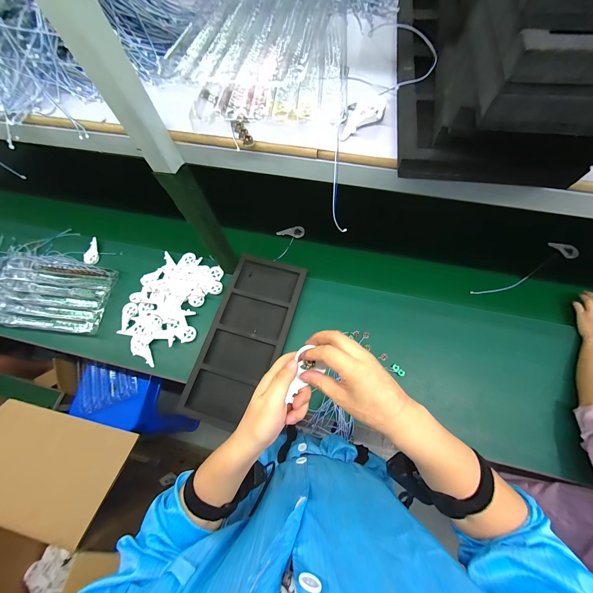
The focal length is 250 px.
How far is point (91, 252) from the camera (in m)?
0.852
